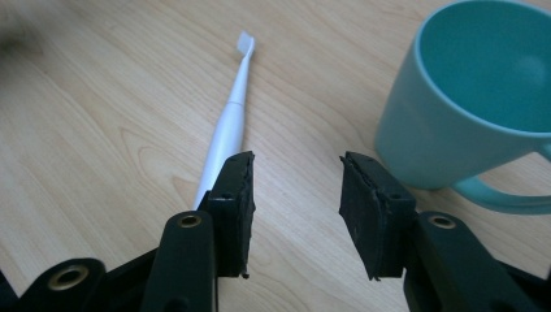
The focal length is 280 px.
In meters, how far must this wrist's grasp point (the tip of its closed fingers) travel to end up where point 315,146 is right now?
0.124

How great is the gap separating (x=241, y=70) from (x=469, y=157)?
185 millimetres

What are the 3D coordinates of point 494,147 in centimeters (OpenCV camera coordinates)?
(10.4, -0.4, 13.3)

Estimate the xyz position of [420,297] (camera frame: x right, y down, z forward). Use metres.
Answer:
(0.034, 0.033, 0.065)

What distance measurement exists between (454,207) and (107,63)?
0.336 meters

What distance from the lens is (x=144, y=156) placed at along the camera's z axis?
0.769 feet

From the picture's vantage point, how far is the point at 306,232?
203 mm

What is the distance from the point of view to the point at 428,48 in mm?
172

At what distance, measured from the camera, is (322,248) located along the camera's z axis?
19.8cm

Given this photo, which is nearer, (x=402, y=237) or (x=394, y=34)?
(x=402, y=237)

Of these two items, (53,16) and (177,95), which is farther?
(53,16)

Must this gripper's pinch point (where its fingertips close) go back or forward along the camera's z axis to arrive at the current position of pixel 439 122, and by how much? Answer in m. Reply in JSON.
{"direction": "forward", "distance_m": 0.027}

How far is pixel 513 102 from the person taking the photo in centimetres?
17.7

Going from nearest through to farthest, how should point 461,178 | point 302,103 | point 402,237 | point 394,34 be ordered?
point 402,237 < point 461,178 < point 302,103 < point 394,34

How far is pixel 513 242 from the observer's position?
0.643ft

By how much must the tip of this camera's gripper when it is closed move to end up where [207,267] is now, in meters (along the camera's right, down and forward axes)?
(-0.022, 0.015, -0.059)

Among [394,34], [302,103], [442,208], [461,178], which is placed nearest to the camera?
[461,178]

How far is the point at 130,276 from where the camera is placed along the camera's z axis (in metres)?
0.061

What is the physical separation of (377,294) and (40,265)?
23.4 centimetres

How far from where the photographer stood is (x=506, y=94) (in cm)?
18.0

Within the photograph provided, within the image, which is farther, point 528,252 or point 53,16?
point 53,16

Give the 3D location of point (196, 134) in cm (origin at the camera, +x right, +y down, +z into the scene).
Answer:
(-6.7, -1.8, 24.2)

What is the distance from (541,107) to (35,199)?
0.352m

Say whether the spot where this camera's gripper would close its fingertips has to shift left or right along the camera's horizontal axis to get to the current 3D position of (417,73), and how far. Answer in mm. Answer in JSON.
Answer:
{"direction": "right", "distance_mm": 61}

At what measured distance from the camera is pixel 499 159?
143 millimetres

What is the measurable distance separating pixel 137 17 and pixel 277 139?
0.717 ft

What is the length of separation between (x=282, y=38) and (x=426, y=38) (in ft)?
0.511
